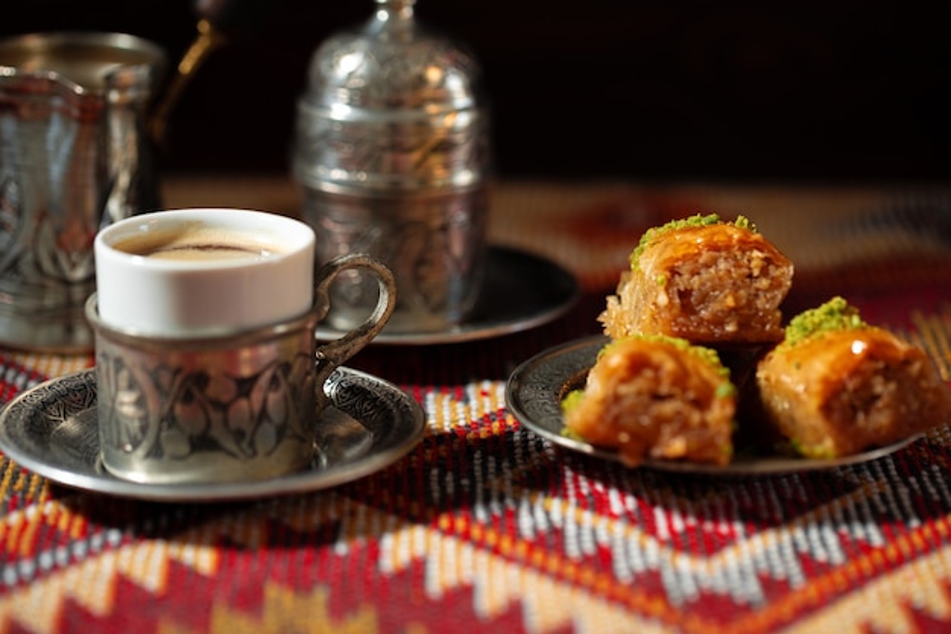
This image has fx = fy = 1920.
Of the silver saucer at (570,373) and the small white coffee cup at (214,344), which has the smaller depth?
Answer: small white coffee cup
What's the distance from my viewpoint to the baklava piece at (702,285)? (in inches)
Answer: 20.9
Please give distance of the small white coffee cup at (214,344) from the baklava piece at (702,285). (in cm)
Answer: 13.8
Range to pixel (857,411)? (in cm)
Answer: 49.8
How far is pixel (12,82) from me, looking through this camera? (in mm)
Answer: 595
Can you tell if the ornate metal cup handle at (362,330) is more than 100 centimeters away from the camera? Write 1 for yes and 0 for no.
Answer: 0
